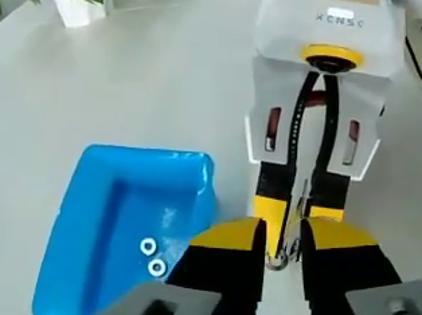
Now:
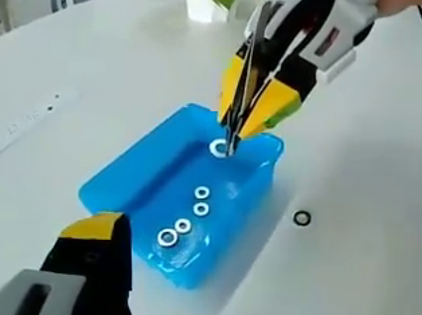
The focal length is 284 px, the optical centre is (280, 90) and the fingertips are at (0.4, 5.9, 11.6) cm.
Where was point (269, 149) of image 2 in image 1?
[199, 171]
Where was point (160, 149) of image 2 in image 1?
[86, 210]
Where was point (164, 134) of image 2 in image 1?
[82, 191]
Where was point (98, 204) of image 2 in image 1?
[57, 311]
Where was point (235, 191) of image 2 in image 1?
[182, 227]
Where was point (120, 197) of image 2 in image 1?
[72, 290]
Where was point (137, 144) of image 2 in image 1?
[60, 213]
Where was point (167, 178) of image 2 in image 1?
[106, 242]
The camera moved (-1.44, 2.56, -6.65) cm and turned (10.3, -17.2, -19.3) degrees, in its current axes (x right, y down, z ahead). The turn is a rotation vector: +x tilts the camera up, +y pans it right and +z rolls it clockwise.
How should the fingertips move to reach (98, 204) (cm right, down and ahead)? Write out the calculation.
Same point in image 1: (57, 311)
Lens distortion: too large to triangulate
Depth ≈ 19.9 cm
Right of the camera ≈ -16.1 cm
Down from the camera ≈ 10.2 cm
From the fingertips = (right, down, depth) − fingertips = (-16.1, 10.2, 19.9) − (0.4, 5.9, 11.6) = (-16.5, 4.3, 8.3) cm
Between the fingers? no
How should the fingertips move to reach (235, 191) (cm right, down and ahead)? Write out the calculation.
Same point in image 1: (182, 227)
Lens distortion: too large to triangulate
Depth ≈ 27.4 cm
Right of the camera ≈ -4.5 cm
Down from the camera ≈ 10.3 cm
From the fingertips = (right, down, depth) − fingertips = (-4.5, 10.3, 27.4) − (0.4, 5.9, 11.6) = (-4.9, 4.4, 15.8) cm
Between the fingers? no
